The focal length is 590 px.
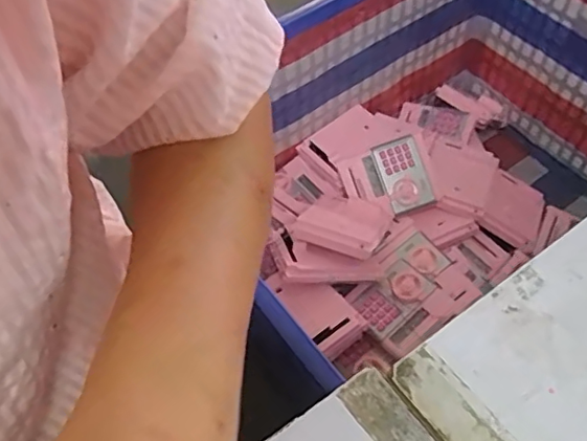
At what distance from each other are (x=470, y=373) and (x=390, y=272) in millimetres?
626

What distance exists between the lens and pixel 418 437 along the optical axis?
305mm

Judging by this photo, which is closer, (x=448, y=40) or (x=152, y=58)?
(x=152, y=58)

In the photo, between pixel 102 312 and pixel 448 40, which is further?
pixel 448 40

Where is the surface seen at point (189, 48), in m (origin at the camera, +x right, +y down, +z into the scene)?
(-0.046, -0.077, 0.266)

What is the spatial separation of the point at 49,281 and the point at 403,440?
7.53 inches

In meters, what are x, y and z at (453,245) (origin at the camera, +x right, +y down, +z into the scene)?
(0.287, 0.045, 1.045)

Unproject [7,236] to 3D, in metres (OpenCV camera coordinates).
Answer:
(-0.109, 0.006, 0.226)

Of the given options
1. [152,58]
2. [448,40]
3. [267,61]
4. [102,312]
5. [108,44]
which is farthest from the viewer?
[448,40]

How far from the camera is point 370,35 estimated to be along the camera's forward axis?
1058mm

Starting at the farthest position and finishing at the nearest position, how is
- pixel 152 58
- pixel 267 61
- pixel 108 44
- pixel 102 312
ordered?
pixel 102 312
pixel 267 61
pixel 152 58
pixel 108 44

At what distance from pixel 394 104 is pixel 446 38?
0.168 meters

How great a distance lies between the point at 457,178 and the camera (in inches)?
42.97

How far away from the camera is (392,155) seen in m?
1.038

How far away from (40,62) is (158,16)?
0.201ft

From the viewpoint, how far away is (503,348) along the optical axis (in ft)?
1.059

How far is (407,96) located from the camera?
1.239m

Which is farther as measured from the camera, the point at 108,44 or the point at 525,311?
the point at 525,311

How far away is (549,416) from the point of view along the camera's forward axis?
0.988 ft

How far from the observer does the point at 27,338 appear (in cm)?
25.2

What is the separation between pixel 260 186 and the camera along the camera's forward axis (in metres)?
0.306

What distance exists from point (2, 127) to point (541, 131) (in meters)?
1.215

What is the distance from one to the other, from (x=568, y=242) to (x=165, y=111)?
0.830ft
